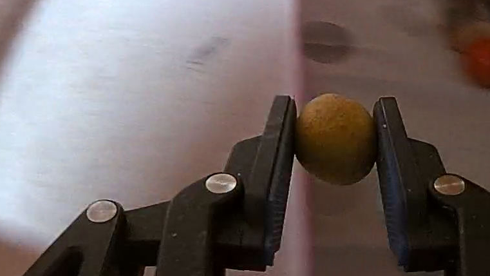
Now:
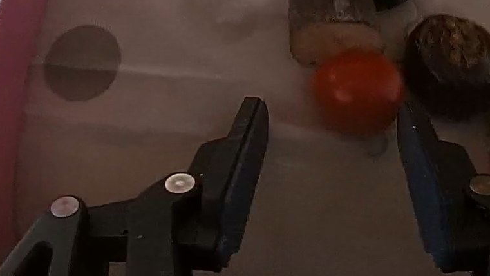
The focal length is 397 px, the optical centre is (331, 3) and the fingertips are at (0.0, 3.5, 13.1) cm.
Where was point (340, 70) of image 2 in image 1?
[484, 47]
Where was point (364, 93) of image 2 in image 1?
out of view
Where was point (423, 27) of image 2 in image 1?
out of view
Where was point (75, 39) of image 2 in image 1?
[316, 29]
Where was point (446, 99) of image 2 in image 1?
out of view
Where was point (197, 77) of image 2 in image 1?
[401, 53]
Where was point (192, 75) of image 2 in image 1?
[398, 53]
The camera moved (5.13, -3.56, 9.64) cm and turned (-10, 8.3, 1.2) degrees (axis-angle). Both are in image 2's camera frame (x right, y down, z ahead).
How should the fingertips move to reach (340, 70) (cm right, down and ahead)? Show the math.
Same point in image 1: (484, 47)
Lens distortion: small
Without the rotation = (484, 47) rotated by (10, -8.3, -1.2) degrees = (421, -25)
Disparity in y = -25 − 70 = -95 px
Pixels from centre = -25 − 3 = -28 px
Depth = (focal length × move down − pixels from centre × move ahead) ÷ disparity = (397 × (-3.56) − (-28) × 9.64) ÷ (-95) = (-1413.32 − (-269.92)) ÷ (-95) = -1143.4 ÷ (-95) = 12.0 cm
Right of the camera = (x − centre x) × depth ÷ focal length = (340 − 331) × 12.0 ÷ 397 = 0.3 cm
Down from the camera = (y − centre y) × depth ÷ focal length = (70 − 3) × 12.0 ÷ 397 = 2.0 cm
Offset = (right, down, depth) − fingertips = (0.3, 2.0, 12.0) − (0.0, 3.5, 13.1) = (0.3, -1.5, -1.1) cm
Between the fingers? maybe
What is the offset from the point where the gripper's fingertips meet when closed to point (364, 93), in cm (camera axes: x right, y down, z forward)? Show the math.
Same point in image 1: out of view, so can't triangulate
Depth ≈ 12.1 cm
Right of the camera = (x − centre x) × depth ÷ focal length = (364 − 331) × 12.1 ÷ 397 = 1.0 cm
Down from the camera = (y − centre y) × depth ÷ focal length = (93 − 3) × 12.1 ÷ 397 = 2.7 cm
Offset = (right, down, depth) − fingertips = (1.0, 2.7, 12.1) − (0.0, 3.5, 13.1) = (1.0, -0.8, -1.0) cm
Between the fingers? yes
